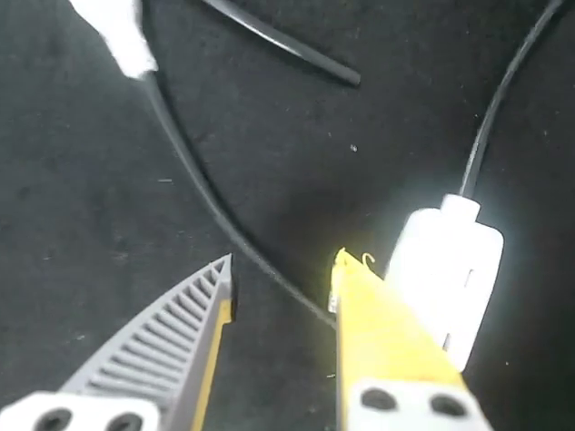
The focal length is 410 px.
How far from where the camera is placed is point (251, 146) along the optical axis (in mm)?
147

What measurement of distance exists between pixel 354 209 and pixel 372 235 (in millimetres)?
12

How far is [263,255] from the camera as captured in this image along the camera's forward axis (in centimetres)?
14.9

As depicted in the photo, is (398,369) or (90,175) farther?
(90,175)

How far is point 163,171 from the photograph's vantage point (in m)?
0.147

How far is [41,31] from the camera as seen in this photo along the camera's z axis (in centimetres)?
14.4

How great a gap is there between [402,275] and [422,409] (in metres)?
0.067

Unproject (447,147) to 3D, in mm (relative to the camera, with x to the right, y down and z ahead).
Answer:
(56, -24, 148)

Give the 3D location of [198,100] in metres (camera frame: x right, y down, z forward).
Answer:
(-0.032, -0.041, 0.146)

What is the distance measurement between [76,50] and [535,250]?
0.584ft

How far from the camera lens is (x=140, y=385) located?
80 millimetres

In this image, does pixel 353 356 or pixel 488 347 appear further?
pixel 488 347

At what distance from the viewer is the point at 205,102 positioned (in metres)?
0.146

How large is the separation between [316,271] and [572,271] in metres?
0.091

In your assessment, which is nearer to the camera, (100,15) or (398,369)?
(398,369)

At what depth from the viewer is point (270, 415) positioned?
0.154 meters

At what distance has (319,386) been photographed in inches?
6.03

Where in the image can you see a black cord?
(193, 170)
